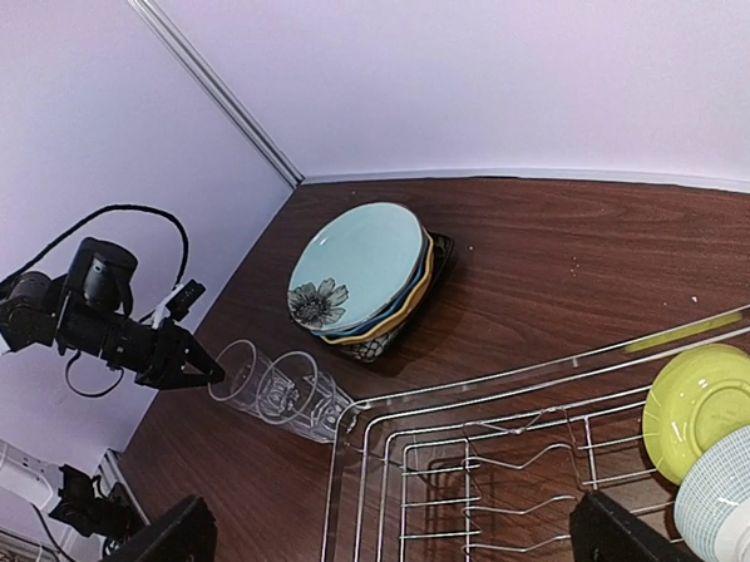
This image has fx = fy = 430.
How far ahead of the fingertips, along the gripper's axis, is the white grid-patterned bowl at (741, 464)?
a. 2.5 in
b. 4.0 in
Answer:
a
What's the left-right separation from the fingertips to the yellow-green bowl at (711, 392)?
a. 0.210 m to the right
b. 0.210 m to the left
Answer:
a
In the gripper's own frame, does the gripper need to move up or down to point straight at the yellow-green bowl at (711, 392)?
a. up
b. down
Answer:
b
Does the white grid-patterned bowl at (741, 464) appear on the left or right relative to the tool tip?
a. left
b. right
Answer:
b
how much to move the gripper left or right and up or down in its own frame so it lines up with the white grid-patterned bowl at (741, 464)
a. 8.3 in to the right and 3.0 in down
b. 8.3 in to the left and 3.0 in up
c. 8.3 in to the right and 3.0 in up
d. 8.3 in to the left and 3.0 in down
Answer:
a
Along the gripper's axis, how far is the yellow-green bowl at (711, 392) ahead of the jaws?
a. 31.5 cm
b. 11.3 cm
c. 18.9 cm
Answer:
b
